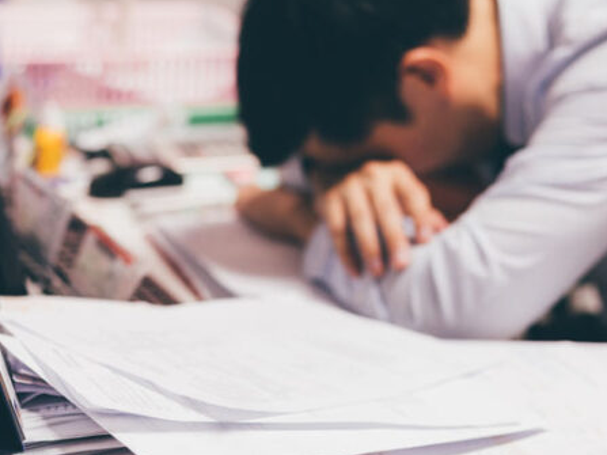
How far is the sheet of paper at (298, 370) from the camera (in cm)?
59.7
